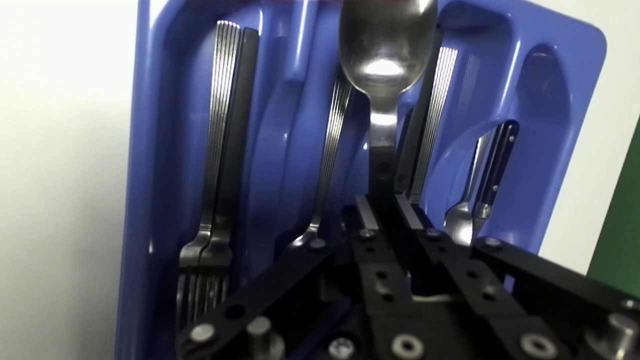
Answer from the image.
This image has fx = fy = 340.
How far into the scene is the spot at pixel [393, 144], counting from the camera?
A) 24.3 centimetres
B) 37.1 centimetres
C) 10.4 centimetres
D) 15.9 centimetres
D) 15.9 centimetres
Is the spot at pixel [616, 231] further away from the camera than the spot at pixel [113, 109]?
A) No
B) Yes
B) Yes
What's the range from the camera to the spot at pixel [494, 311]?
A) 8.1 centimetres
B) 11.8 centimetres
C) 3.8 centimetres
D) 5.5 centimetres
A) 8.1 centimetres
Along the viewing direction, how far away is the spot at pixel [570, 74]?
A) 22.0 centimetres
B) 36.3 centimetres
C) 8.1 centimetres
D) 13.4 centimetres
A) 22.0 centimetres
How far does the spot at pixel [485, 100] lie from the point of view of this shot?
A) 6.3 centimetres
B) 3.3 centimetres
C) 11.7 centimetres
D) 22.0 centimetres
D) 22.0 centimetres
Find the depth of the spot at pixel [70, 29].
A) 11.5 centimetres
B) 17.6 centimetres
B) 17.6 centimetres
